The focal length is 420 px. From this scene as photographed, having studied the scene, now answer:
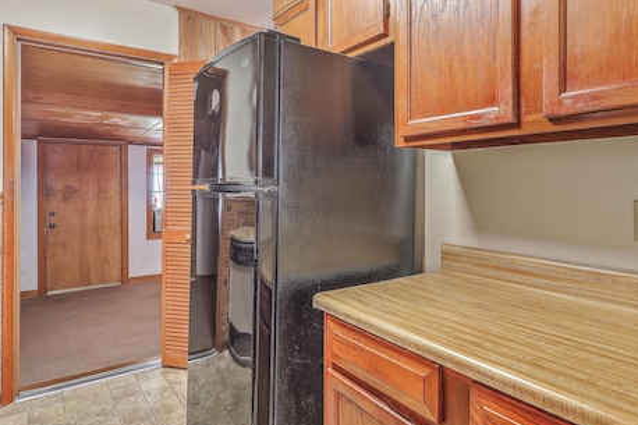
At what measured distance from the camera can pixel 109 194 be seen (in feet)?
18.9

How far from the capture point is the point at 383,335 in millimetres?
1074

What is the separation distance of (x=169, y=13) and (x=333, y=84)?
188cm

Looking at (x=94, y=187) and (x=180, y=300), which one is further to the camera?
(x=94, y=187)

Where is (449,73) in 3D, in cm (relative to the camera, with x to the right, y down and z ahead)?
(39, -42, 122)

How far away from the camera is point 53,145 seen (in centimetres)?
541

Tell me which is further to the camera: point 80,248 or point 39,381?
point 80,248

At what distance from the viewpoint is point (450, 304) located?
1229 millimetres

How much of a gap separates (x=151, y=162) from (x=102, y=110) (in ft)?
6.74

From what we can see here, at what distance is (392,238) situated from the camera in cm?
165

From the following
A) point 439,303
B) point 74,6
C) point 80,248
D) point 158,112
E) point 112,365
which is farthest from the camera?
point 80,248

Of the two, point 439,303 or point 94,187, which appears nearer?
point 439,303

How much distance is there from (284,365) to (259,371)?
0.29ft

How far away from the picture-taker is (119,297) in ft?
16.4

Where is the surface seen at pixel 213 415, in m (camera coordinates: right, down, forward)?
(-0.41, 0.79, 1.70)

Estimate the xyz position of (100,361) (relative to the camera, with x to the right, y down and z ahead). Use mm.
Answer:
(-1506, 1024, 3042)

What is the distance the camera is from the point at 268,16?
2967 millimetres

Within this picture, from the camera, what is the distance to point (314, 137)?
1442 millimetres

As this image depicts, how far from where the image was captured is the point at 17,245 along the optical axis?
8.06 ft

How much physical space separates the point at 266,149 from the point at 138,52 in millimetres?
1844

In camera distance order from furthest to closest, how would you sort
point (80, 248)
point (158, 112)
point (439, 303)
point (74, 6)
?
1. point (80, 248)
2. point (158, 112)
3. point (74, 6)
4. point (439, 303)

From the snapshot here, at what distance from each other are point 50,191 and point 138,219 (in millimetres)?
1095

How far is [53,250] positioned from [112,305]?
144cm
